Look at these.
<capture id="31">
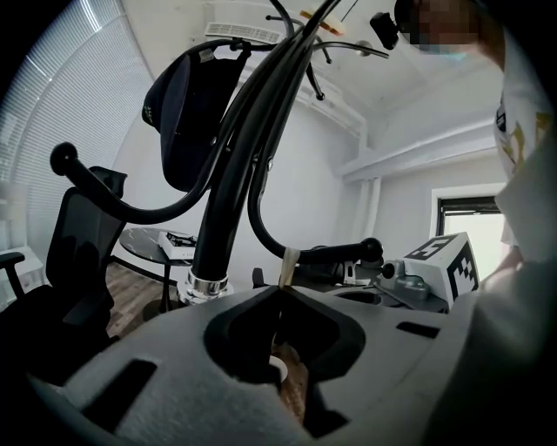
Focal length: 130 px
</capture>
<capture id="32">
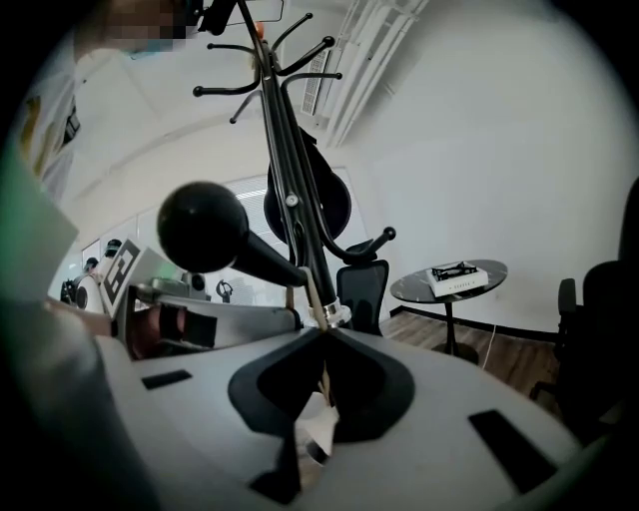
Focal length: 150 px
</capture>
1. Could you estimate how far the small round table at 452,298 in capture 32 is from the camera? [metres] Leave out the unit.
0.55
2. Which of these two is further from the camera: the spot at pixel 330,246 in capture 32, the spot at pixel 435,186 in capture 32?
spot at pixel 435,186 in capture 32
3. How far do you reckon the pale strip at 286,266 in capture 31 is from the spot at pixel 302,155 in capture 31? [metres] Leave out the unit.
1.78
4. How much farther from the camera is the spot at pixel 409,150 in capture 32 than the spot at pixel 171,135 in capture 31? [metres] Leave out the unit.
1.24
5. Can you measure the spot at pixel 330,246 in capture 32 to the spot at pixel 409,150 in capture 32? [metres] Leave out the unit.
1.85
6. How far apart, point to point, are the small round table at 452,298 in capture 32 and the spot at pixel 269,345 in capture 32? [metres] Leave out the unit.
0.81
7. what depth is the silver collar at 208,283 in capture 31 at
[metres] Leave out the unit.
0.10
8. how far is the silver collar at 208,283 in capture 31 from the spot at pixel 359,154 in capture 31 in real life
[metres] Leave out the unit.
1.87
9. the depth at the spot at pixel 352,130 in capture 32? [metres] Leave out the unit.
1.96
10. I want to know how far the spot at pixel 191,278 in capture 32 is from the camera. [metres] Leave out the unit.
0.13
